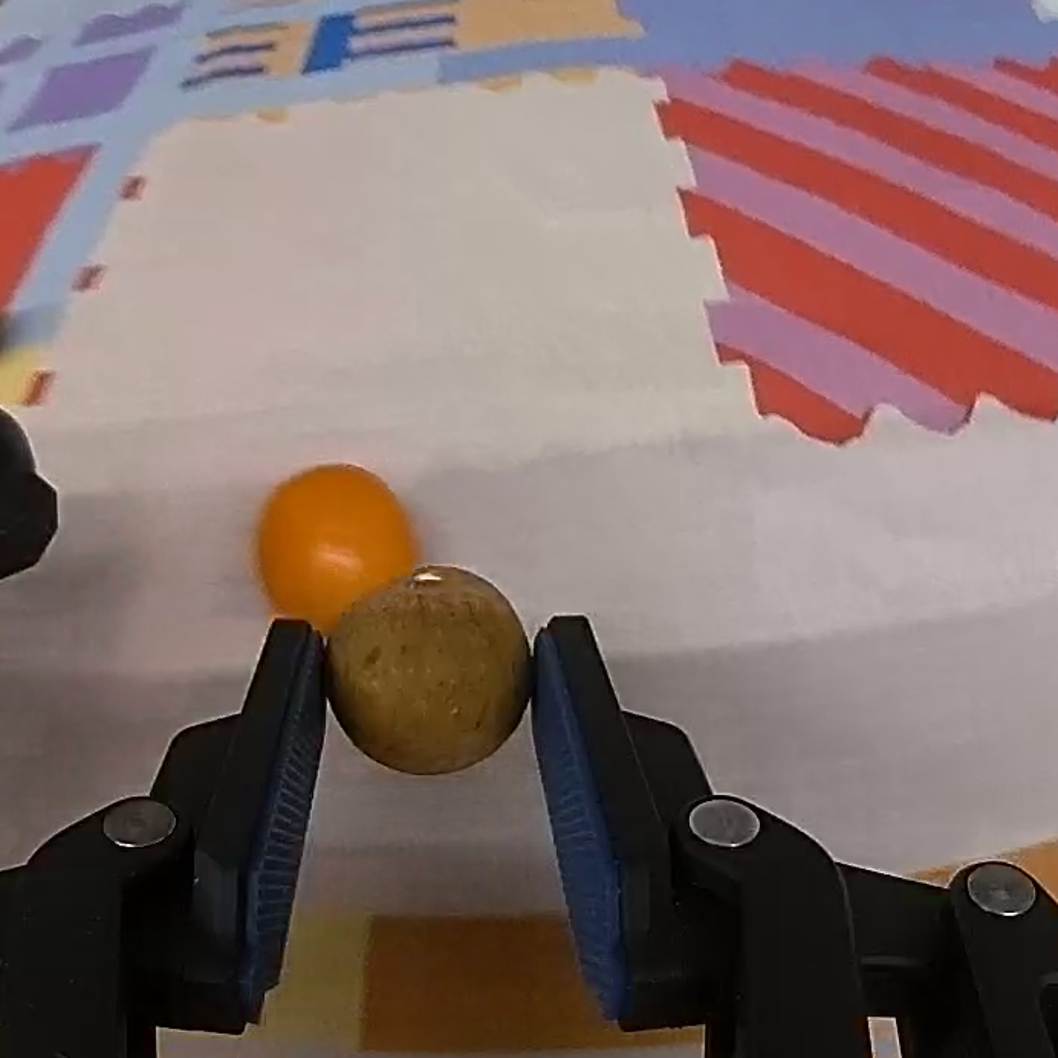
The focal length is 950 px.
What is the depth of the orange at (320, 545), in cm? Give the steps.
True span ≈ 3.1 cm
Opposite edges: (259, 588), (395, 494)
Span in pixels = √((395 - 259)² + (588 - 494)²) = 165 px
Depth = focal length × true span / span in pixels = 950 × 3.1 / 165 = 17.8 cm
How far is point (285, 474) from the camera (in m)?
0.217
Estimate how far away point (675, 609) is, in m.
0.177
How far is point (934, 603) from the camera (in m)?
0.165
